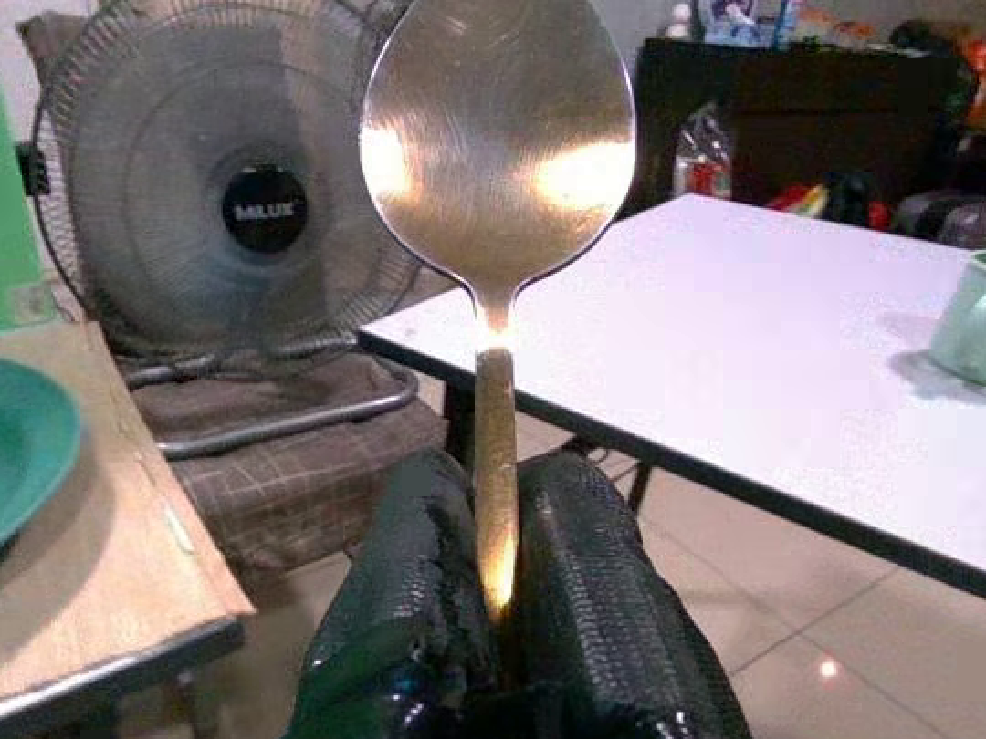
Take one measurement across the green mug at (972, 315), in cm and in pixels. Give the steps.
Physical size: about 8.4 cm
Opposite edges: (972, 256), (972, 380)
Size in the image = 380 - 256 = 124 px
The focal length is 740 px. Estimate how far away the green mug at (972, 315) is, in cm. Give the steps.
Depth = focal length * physical size / size in the image = 740 * 8.4 / 124 = 50.1 cm
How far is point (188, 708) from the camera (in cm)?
98.0
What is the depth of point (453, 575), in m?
0.07
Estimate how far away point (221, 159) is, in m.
0.75
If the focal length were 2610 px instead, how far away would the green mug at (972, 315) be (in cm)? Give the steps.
Depth = focal length * physical size / size in the image = 2610 * 8.4 / 124 = 176.8 cm
